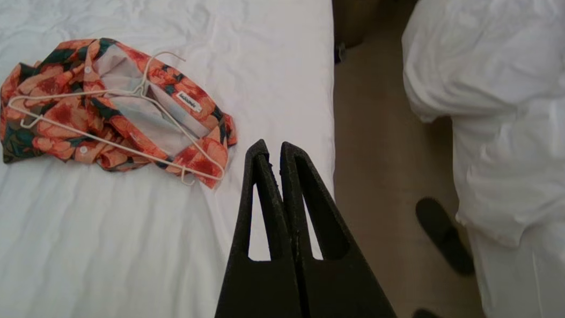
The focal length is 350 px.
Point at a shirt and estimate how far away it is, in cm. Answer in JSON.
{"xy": [63, 116], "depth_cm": 58.6}
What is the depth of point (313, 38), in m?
0.804
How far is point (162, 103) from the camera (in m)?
0.610
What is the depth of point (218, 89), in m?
0.691
